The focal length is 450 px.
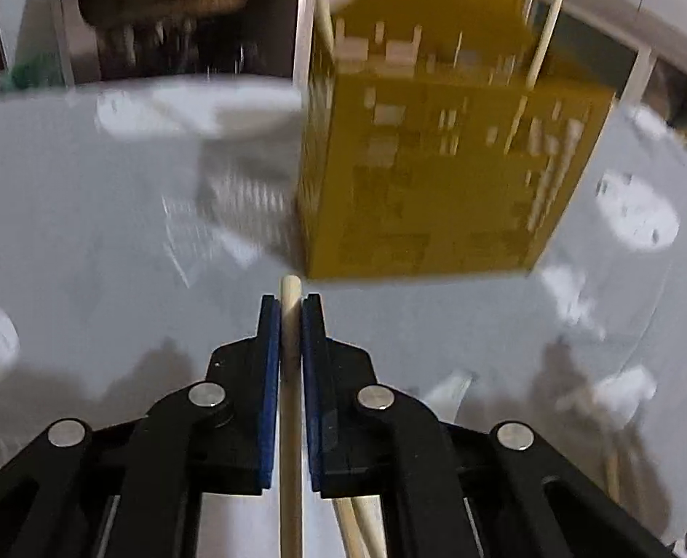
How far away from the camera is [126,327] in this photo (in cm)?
21.4

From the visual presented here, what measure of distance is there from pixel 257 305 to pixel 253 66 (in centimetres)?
119.9

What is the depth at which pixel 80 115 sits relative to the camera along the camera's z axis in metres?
0.314

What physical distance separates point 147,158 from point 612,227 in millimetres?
371

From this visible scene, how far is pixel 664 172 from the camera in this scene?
401 mm

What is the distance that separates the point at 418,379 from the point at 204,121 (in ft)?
0.833

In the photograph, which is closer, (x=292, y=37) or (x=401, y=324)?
(x=401, y=324)

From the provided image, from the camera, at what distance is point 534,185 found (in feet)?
0.744

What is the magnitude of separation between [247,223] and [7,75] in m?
1.302

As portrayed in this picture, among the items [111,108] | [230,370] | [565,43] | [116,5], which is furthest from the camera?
[565,43]

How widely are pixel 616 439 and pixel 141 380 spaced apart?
0.255m

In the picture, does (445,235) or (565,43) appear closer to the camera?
(445,235)

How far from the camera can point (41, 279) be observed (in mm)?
218

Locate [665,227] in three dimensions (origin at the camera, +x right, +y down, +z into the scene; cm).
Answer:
(30.1, -3.1, 33.8)

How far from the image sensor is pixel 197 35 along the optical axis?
122.6 cm

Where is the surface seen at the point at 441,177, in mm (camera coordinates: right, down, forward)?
(48, -48, 210)

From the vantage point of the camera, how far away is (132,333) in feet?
0.699

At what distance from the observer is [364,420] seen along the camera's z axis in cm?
7.5

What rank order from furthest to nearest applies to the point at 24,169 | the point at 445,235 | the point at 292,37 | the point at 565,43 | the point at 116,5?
the point at 565,43, the point at 292,37, the point at 116,5, the point at 24,169, the point at 445,235

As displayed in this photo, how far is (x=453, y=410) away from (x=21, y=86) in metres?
1.422

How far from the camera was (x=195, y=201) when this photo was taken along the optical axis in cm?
27.6

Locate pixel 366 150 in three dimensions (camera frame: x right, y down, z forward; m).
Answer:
(0.011, -0.056, 0.191)

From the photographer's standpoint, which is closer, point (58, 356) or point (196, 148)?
point (58, 356)
